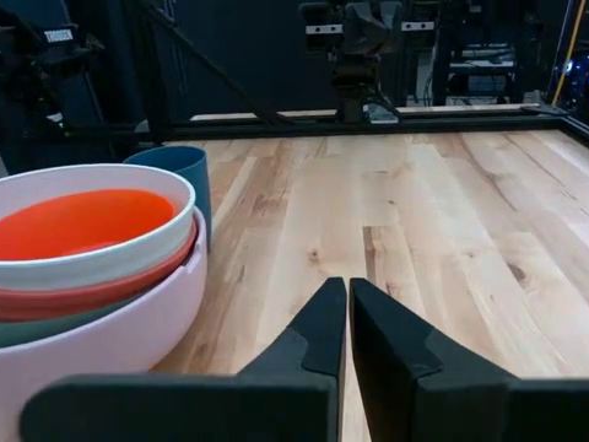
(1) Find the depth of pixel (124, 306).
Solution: About 21 cm
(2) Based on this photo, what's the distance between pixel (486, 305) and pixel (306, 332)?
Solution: About 30 cm
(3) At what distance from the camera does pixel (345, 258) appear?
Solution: About 39 cm
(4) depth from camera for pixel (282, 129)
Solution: About 75 cm
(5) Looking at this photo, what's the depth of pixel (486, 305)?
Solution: About 32 cm
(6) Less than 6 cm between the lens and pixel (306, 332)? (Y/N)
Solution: N
